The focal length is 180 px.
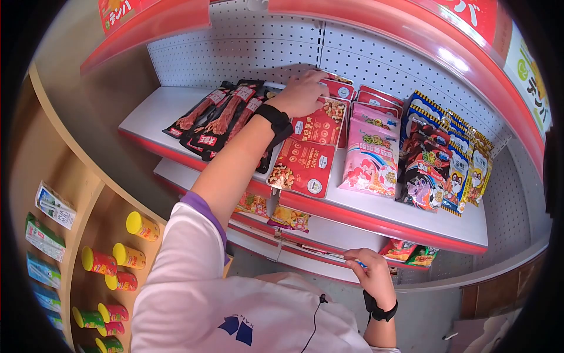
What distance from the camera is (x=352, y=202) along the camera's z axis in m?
0.32

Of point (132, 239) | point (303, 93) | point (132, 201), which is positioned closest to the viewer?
point (303, 93)

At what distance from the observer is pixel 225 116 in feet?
1.24

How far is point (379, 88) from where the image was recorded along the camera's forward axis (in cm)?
36.8

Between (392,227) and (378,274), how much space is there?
0.333 ft

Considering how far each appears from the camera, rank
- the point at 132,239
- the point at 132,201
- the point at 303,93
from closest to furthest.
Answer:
the point at 303,93, the point at 132,201, the point at 132,239

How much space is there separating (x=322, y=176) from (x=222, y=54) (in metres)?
0.46

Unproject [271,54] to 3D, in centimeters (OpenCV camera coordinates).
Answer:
(-3.1, -31.3, 40.2)

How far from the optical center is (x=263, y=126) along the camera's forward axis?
277 millimetres

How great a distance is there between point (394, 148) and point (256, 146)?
29.7 cm

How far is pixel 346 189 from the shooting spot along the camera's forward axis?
33.5 cm

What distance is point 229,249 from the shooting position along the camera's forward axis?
1289 mm

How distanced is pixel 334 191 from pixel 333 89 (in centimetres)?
25.4

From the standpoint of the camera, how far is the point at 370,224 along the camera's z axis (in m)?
0.32

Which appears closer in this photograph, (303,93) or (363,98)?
(303,93)

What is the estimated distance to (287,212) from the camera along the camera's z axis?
22.76 inches

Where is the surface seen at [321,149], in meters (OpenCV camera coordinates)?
(0.084, -0.051, 0.380)

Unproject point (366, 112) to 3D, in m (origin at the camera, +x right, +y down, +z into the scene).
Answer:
(0.206, -0.148, 0.388)

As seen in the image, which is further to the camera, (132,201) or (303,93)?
(132,201)

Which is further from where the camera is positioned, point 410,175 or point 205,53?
point 205,53

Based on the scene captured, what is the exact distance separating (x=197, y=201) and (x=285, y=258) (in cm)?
105.1

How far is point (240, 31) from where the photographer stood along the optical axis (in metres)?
0.36

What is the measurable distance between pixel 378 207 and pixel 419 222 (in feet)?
0.36
